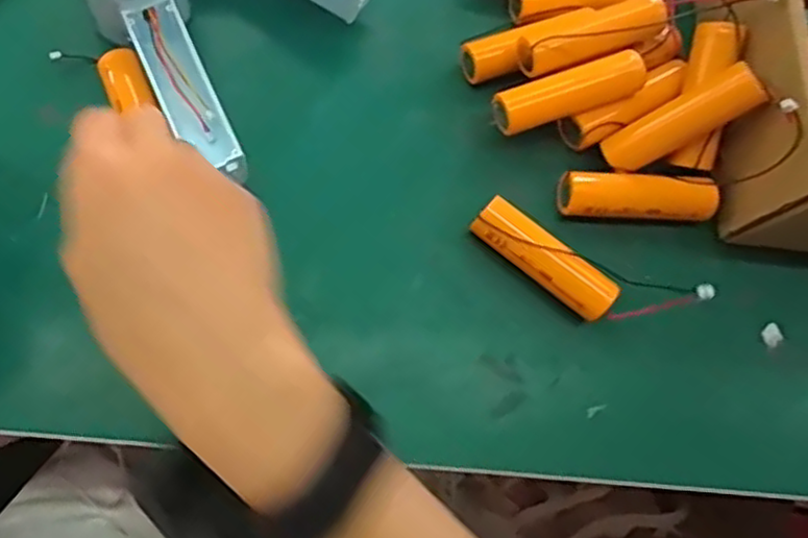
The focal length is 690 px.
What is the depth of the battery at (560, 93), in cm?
34.3
